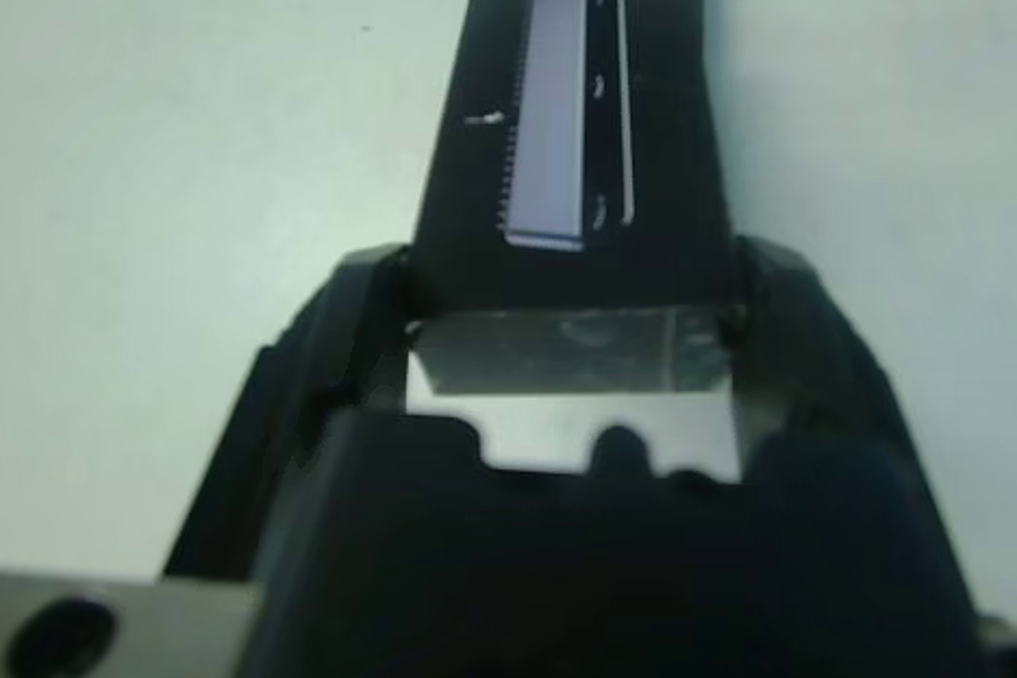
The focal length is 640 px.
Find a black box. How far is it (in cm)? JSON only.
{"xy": [570, 259], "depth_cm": 10.6}
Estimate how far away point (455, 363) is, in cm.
11.1
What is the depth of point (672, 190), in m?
0.112
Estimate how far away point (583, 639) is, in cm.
4.4
